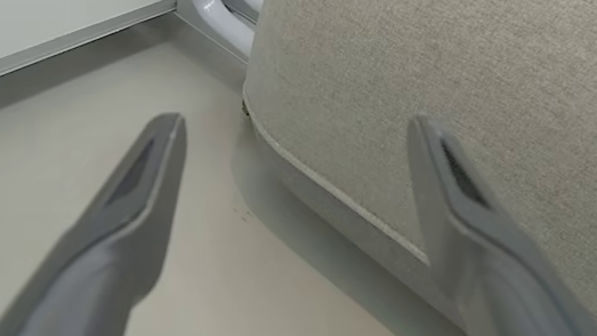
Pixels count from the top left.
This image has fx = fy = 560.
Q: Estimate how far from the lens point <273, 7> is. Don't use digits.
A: Forty-three centimetres
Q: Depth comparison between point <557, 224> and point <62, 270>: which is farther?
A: Point <557, 224>
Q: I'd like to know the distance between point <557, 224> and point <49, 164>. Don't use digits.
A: Forty-six centimetres
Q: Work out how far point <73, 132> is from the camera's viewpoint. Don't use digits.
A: Fifty-nine centimetres
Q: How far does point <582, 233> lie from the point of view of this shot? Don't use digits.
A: Thirty-three centimetres
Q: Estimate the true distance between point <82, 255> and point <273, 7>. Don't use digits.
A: Thirty-eight centimetres
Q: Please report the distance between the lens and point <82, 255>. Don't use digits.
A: Seven centimetres
